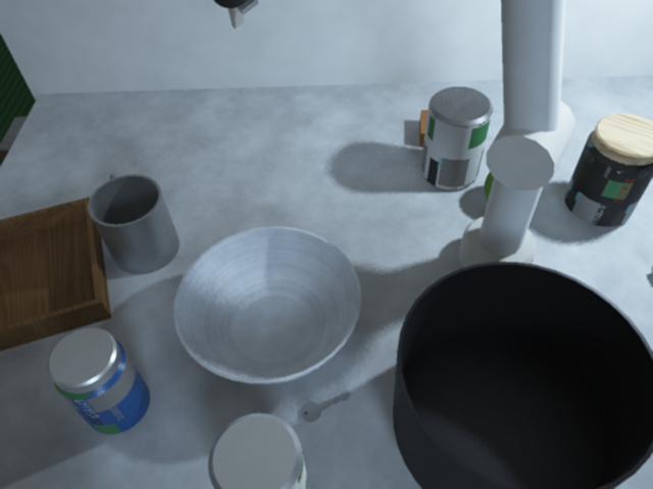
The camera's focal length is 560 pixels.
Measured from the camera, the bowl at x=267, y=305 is 0.612 m away.
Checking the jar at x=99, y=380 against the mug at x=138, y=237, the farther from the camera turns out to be the mug.
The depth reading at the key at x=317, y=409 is 0.535 m.
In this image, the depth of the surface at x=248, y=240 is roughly 0.613 m.
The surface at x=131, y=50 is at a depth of 0.826 m.
